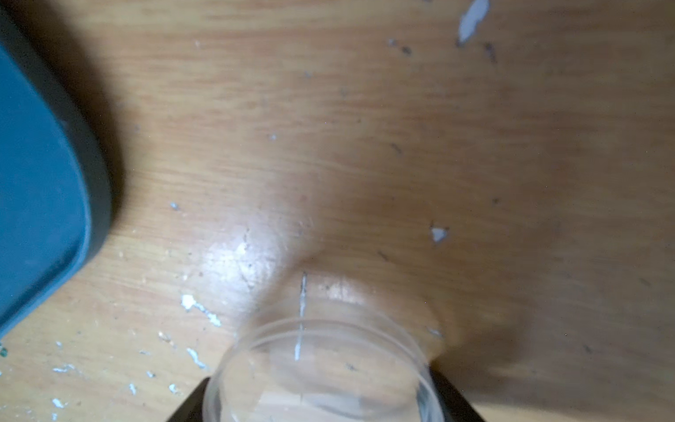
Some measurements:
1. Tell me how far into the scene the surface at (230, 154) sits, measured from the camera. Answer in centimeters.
About 7.9cm.
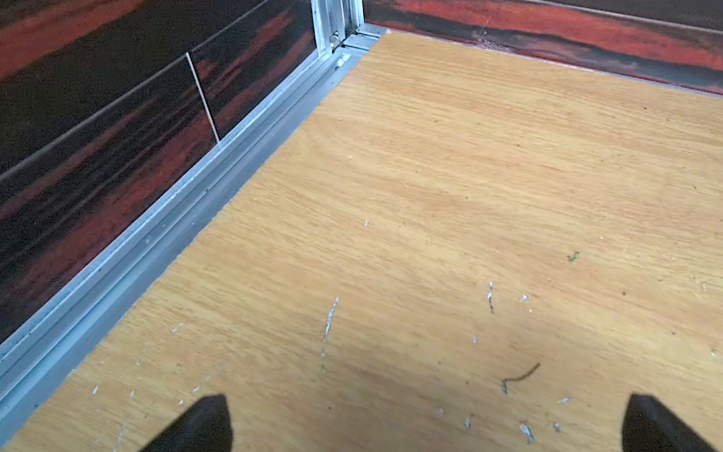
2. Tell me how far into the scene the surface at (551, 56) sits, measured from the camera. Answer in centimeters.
About 37.7cm.
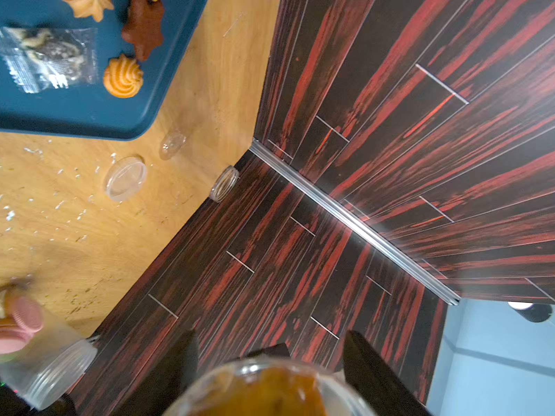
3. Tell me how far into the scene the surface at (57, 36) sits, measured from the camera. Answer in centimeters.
About 16.4cm.
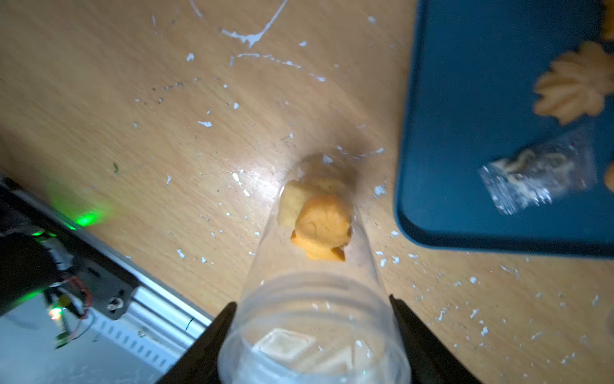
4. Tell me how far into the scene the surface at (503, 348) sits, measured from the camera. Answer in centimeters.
About 21.4cm.
